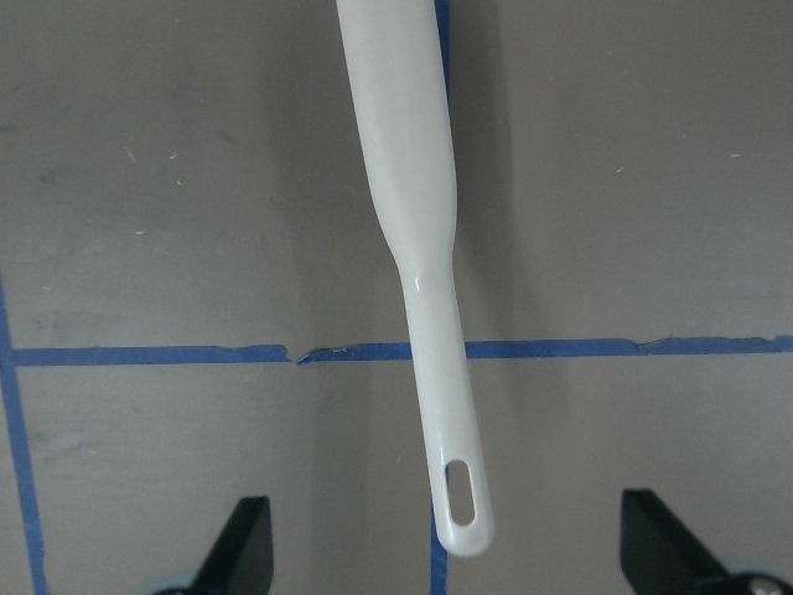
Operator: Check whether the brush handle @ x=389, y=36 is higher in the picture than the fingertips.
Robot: Yes.
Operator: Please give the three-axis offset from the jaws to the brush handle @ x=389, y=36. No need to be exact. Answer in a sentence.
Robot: The brush handle @ x=389, y=36 is 2 centimeters left, 18 centimeters up and 15 centimeters forward.
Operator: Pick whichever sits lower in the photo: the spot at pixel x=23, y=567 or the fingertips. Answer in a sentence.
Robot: In the photo, the spot at pixel x=23, y=567 appears lower than the fingertips.
